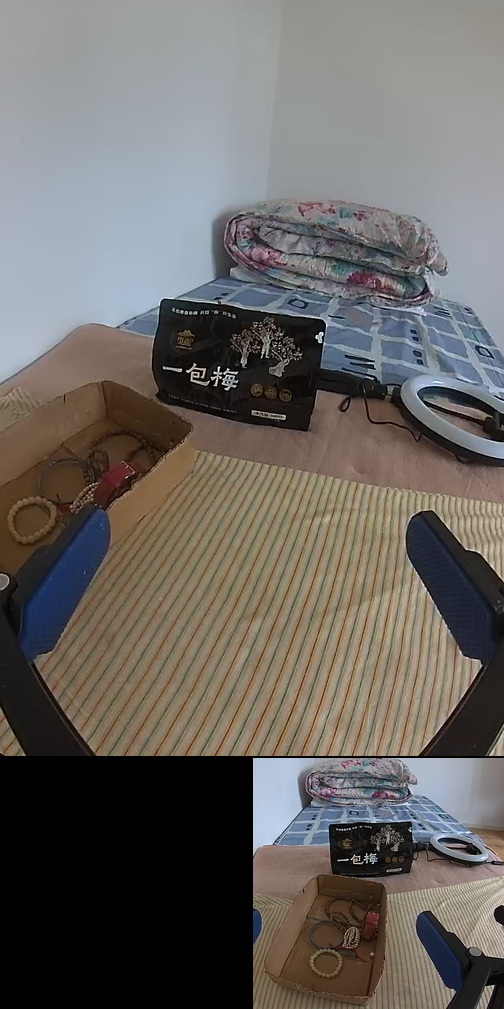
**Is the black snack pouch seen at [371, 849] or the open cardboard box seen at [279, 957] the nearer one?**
The open cardboard box.

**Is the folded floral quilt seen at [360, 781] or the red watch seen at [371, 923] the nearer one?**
The red watch.

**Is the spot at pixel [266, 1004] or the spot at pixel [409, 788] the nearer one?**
The spot at pixel [266, 1004].

